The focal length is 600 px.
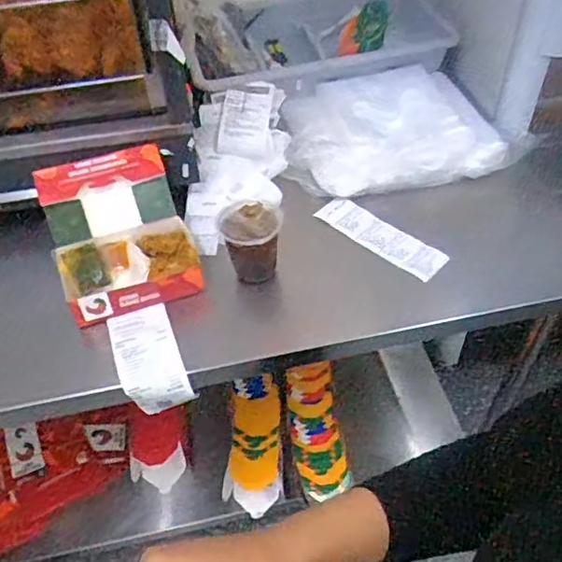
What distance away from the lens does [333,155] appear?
92.3cm

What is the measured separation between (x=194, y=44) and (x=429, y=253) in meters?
0.514

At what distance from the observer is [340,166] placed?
91.8cm

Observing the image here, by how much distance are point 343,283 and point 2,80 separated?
21.55 inches

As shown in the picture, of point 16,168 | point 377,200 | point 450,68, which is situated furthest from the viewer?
point 450,68

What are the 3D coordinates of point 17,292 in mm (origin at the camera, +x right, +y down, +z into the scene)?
(-405, 18, 916)

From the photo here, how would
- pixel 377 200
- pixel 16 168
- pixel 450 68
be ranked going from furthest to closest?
pixel 450 68
pixel 377 200
pixel 16 168

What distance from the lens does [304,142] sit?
95.1 cm

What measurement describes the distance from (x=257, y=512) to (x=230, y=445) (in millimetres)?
141

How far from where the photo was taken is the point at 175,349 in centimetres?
75.0

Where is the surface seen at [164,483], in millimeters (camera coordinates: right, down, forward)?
(-242, 421, 1244)

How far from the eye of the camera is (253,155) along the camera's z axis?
3.095 ft

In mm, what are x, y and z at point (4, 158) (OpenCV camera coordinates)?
(-373, -166, 805)

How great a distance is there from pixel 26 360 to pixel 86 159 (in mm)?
341

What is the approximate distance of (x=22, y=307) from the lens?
3.033 ft

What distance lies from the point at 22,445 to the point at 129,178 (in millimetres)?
733

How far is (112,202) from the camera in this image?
0.820m

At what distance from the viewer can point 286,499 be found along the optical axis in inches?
47.68

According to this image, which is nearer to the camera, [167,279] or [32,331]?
[167,279]

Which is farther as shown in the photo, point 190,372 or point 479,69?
point 479,69

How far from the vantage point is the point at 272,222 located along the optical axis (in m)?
0.775

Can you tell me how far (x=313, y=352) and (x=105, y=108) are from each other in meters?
0.431
